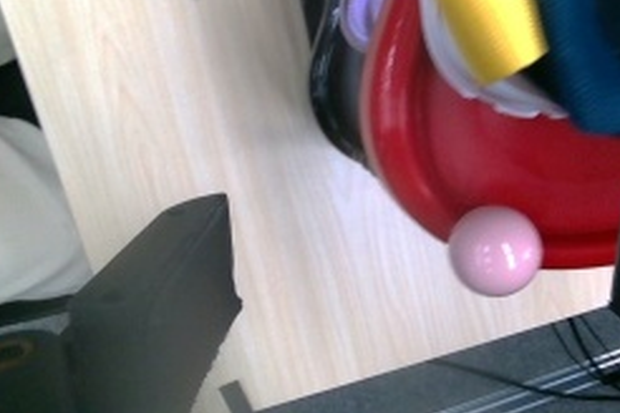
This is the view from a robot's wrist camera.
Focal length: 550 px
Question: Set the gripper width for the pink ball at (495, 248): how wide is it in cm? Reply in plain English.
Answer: Something like 3.1 cm.

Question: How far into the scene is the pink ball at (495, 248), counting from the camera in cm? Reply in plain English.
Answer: 17.8 cm, roughly.

